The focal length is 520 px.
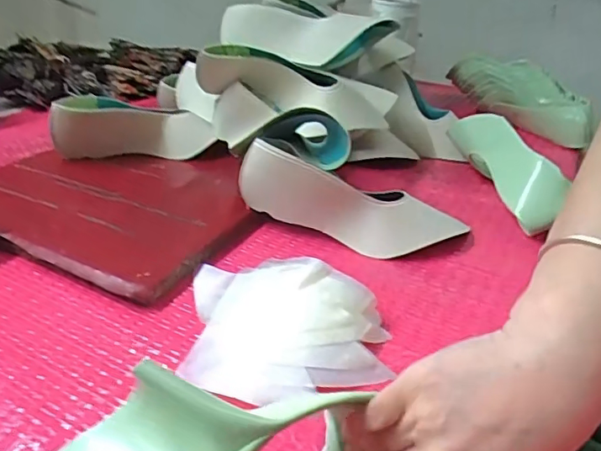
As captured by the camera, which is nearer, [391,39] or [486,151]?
[486,151]

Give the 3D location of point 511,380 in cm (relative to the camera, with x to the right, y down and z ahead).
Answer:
(8.7, 6.4, 21.5)

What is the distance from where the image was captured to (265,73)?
0.652 meters

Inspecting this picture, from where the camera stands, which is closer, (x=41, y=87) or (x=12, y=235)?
(x=12, y=235)

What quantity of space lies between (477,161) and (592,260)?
0.515 m

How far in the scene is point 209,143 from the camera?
0.704m

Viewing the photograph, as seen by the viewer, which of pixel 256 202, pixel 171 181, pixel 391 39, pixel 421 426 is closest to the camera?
pixel 421 426

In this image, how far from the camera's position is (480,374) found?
22.1 cm

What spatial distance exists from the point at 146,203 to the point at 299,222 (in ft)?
0.551

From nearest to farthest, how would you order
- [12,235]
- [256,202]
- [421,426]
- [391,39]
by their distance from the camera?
[421,426], [12,235], [256,202], [391,39]

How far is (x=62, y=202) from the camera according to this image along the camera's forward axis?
0.560 metres

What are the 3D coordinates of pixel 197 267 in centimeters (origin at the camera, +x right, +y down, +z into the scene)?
(-9.8, 4.0, 49.4)

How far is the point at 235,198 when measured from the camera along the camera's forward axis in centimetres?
58.8

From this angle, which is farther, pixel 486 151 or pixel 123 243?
pixel 486 151

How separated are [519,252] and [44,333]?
46.9 centimetres

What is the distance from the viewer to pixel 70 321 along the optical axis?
421 millimetres

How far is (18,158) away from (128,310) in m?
0.351

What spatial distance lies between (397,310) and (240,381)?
16.5 cm

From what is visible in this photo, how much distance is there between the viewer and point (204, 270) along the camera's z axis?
1.619 feet

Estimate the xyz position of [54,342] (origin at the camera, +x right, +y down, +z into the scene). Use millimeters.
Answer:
(-188, 89, 398)

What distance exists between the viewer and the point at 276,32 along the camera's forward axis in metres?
0.847

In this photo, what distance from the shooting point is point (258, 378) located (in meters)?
0.359

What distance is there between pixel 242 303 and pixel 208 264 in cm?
8.5
